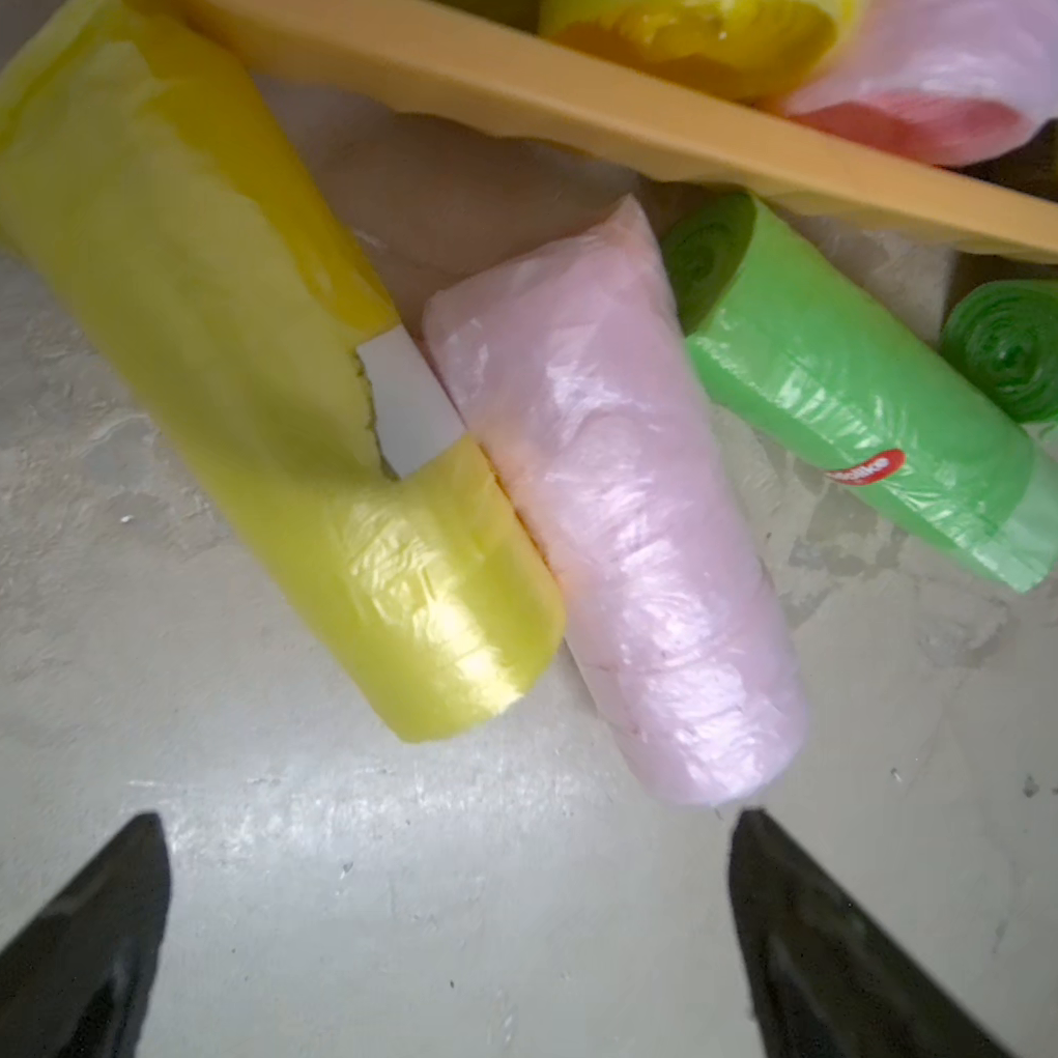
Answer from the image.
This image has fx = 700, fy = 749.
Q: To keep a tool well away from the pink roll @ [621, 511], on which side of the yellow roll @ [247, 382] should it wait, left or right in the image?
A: left
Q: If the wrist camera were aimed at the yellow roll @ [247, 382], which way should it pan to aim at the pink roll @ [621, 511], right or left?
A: right
